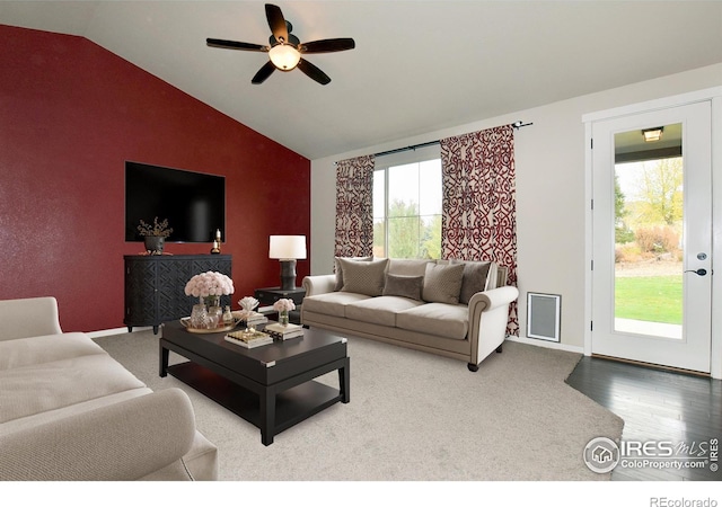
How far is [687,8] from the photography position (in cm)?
251

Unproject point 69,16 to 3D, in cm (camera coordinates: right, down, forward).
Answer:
(-296, -241, 363)

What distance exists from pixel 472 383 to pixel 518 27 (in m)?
2.91

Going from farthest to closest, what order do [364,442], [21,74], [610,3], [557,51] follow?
[21,74] → [557,51] → [610,3] → [364,442]

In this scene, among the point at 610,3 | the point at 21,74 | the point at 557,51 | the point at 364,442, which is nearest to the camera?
the point at 364,442

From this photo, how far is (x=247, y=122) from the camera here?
536 centimetres

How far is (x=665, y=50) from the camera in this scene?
2.88m

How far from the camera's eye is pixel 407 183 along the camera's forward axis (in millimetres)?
5156

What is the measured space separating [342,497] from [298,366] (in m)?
1.18

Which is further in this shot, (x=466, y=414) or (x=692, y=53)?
(x=692, y=53)

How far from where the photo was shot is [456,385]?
9.12ft

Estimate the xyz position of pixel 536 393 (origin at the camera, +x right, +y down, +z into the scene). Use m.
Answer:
(1.29, 1.03, 2.63)

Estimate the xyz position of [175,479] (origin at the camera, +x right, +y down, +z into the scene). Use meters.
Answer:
(-0.53, 0.65, 1.03)

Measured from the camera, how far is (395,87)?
13.0 ft

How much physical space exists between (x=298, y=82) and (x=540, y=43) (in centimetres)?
255

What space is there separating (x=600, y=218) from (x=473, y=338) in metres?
1.83

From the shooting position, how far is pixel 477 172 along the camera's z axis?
14.1 feet

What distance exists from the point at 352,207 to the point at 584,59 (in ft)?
11.1

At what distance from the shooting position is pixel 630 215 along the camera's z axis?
3.38 metres

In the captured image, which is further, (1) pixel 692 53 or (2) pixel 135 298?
(2) pixel 135 298

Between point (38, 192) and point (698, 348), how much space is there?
648cm

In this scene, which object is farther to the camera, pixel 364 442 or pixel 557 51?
pixel 557 51

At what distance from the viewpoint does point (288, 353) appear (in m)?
2.19
